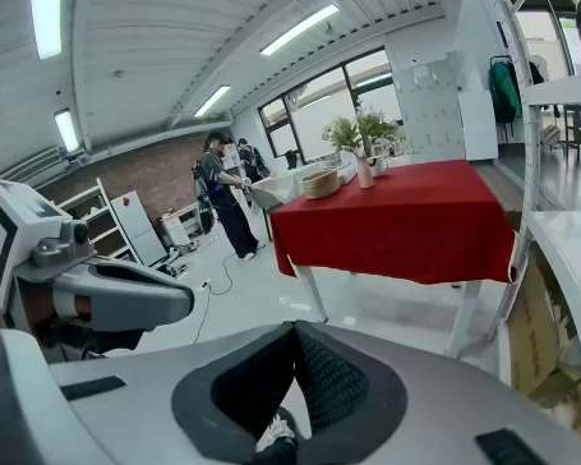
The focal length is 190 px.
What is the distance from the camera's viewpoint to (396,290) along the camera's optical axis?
118.5 centimetres

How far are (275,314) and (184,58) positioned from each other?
350.2 centimetres

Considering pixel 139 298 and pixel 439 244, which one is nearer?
pixel 139 298

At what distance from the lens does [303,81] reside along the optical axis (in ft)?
11.41

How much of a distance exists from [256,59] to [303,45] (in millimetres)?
882

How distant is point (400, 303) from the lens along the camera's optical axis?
1.08 meters

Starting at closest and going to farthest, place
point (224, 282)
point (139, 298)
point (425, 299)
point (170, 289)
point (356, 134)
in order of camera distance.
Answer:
point (139, 298) < point (170, 289) < point (356, 134) < point (425, 299) < point (224, 282)

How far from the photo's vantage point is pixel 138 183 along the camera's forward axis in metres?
3.63

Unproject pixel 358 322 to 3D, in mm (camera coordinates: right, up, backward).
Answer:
(413, -557, -1092)

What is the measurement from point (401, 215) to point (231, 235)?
6.764 ft

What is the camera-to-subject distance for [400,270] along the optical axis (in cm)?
58.6

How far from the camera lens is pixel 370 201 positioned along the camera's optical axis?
0.60 meters

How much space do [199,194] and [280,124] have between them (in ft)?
11.50

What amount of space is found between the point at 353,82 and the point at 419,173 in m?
3.65

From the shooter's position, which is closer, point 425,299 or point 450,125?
point 425,299

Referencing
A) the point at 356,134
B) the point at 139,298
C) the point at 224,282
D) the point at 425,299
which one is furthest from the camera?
the point at 224,282

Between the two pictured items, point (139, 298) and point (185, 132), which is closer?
point (139, 298)

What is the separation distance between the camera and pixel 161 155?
12.918ft

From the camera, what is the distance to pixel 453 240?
42.8cm

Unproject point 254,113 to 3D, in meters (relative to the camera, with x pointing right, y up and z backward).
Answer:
(-0.934, 3.077, -4.432)

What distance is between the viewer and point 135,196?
335.5 centimetres

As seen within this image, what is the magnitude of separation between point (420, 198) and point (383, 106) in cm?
373.6

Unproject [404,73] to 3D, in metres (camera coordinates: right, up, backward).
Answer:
(1.784, 2.488, -2.208)
